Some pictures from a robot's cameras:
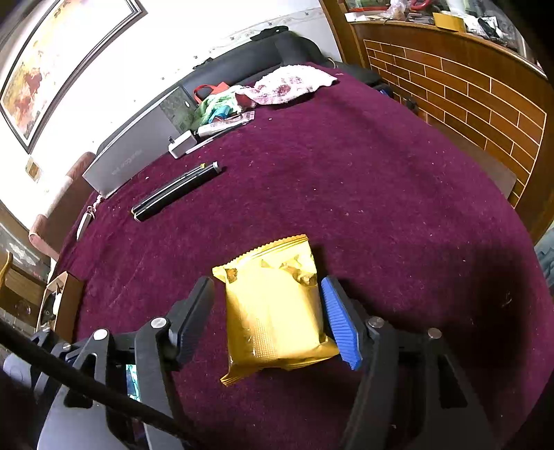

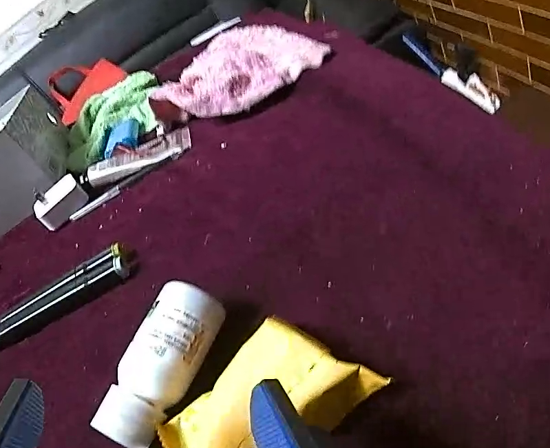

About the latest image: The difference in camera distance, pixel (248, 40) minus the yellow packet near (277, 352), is 0.220 m.
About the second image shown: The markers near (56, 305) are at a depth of 0.251 m.
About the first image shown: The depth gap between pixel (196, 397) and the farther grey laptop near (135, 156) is 0.261 m.
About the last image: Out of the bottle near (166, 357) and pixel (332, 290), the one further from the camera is pixel (332, 290).
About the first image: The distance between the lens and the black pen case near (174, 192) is 0.245 m.
